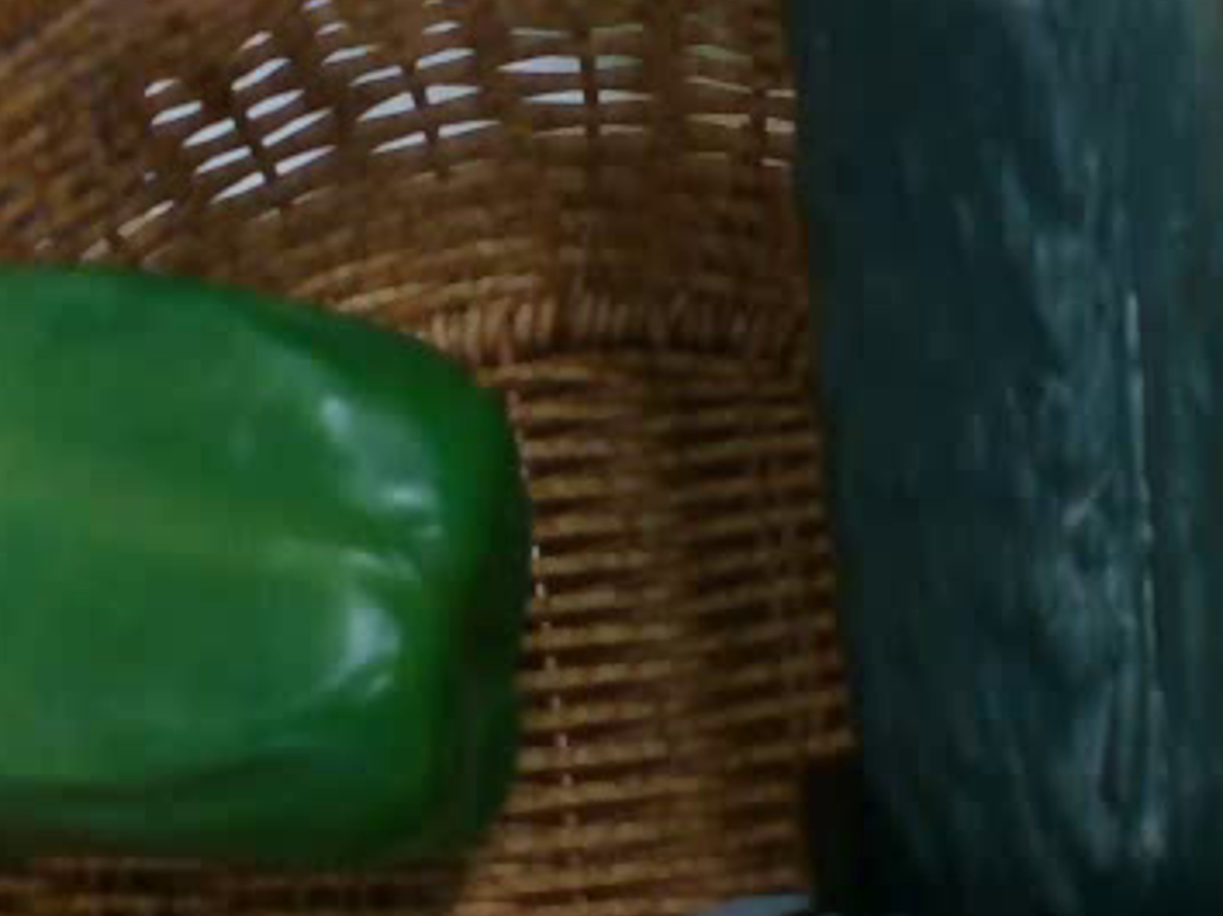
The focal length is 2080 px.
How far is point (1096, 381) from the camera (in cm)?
14.7
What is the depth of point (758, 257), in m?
0.274
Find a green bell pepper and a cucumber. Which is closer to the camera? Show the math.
Green bell pepper: pixel (126, 568), depth: about 21.7 cm
Cucumber: pixel (1031, 357), depth: about 14.6 cm
Depths: 14.6 < 21.7
Answer: cucumber
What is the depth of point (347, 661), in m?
0.214
